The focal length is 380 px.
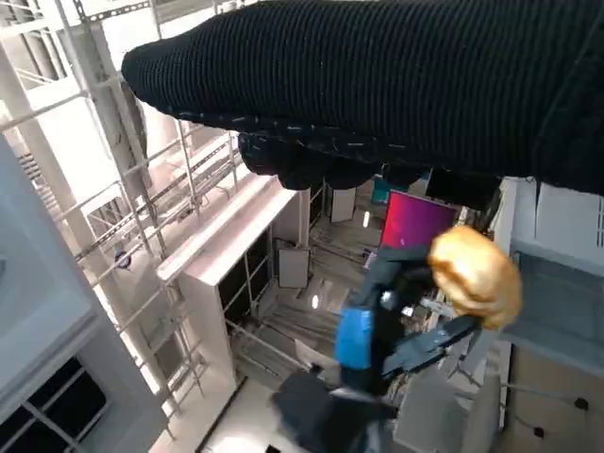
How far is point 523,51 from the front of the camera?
0.062 meters

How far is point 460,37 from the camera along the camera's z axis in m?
0.066

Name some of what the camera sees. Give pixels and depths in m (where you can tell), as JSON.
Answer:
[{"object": "held bread", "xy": [474, 276]}, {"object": "glove", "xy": [396, 85], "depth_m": 0.070}]
